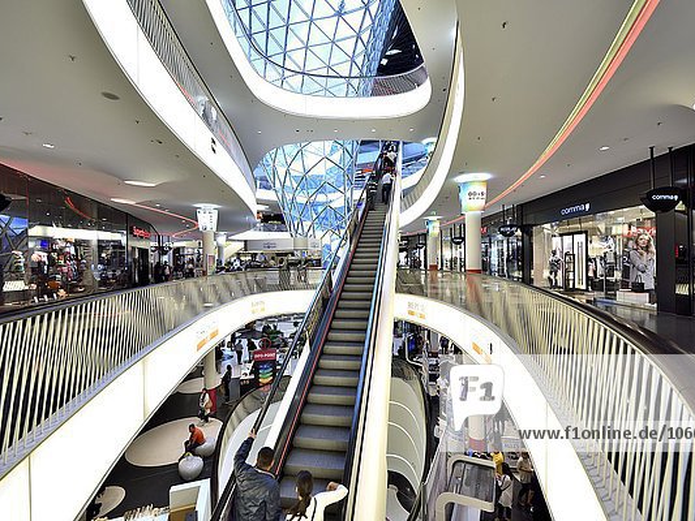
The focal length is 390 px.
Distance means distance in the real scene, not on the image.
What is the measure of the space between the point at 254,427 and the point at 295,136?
662 inches

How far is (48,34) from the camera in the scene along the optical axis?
4.38 metres

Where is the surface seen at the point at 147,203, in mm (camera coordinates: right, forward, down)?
(-8299, 16427, -2366)

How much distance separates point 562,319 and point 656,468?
9.37 feet

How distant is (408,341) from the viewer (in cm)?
2927

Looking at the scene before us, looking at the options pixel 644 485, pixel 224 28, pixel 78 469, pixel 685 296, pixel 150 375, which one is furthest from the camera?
pixel 224 28

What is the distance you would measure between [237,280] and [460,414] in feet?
36.5

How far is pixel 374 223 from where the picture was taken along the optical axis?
16.0 metres

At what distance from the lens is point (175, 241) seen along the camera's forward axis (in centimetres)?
4144

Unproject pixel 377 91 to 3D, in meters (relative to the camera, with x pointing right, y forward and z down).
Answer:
(1.47, 18.62, -8.14)

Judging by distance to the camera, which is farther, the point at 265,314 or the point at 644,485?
the point at 265,314

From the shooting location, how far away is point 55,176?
11.2 m

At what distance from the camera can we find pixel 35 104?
6.08 meters

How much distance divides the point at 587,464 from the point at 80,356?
639cm

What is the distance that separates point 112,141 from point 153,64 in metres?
2.18

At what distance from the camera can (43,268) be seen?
41.5ft

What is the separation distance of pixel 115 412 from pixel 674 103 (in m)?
10.3

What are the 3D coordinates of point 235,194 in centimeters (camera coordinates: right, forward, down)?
(-402, 1409, -237)

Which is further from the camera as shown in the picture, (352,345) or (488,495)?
(488,495)

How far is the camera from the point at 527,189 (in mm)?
14798

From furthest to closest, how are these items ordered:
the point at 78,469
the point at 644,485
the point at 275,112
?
1. the point at 275,112
2. the point at 78,469
3. the point at 644,485

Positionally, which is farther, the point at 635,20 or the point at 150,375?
the point at 150,375

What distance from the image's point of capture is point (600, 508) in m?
3.30
